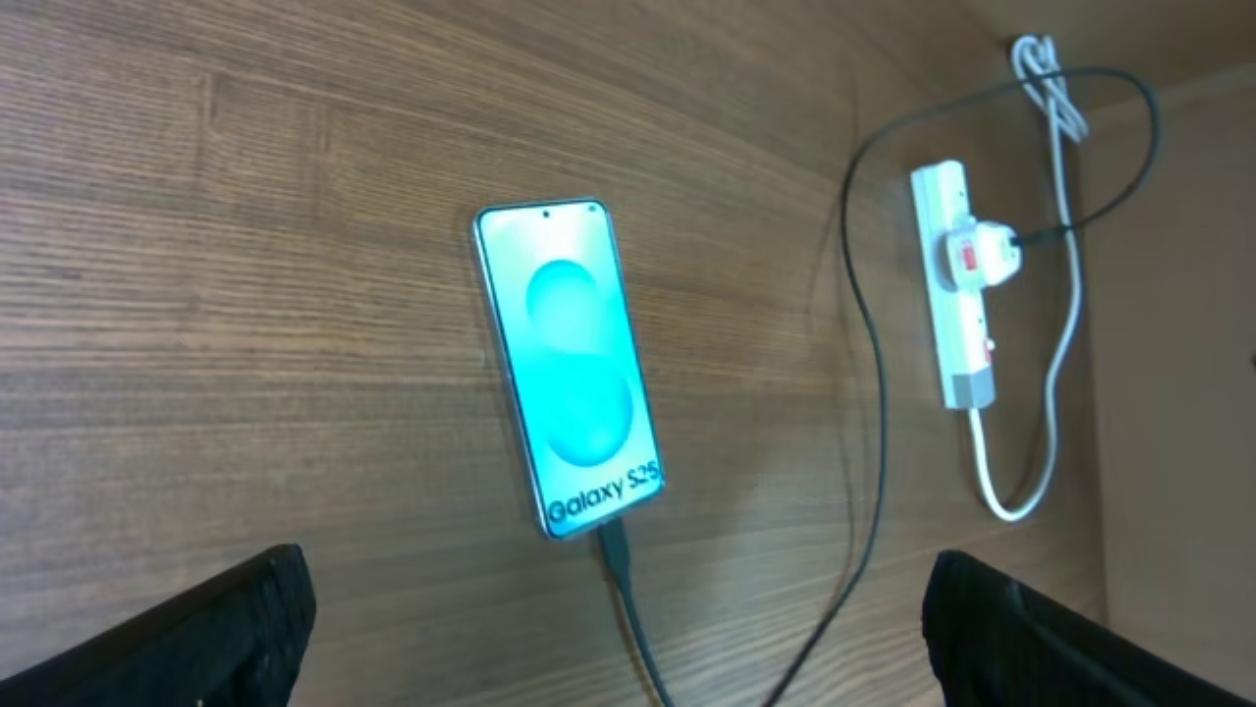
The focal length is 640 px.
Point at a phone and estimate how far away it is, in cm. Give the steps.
Location: (546, 242)
Edge pixels: (537, 203), (604, 522)
Span in pixels = √((604 - 537)² + (522 - 203)²) = 326 px
True span ≈ 14.6 cm
Depth = focal length · true span / span in pixels = 640 · 14.6 / 326 = 28.7 cm
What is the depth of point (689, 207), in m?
0.352
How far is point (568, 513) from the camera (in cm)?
27.9
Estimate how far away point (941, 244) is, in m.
0.503
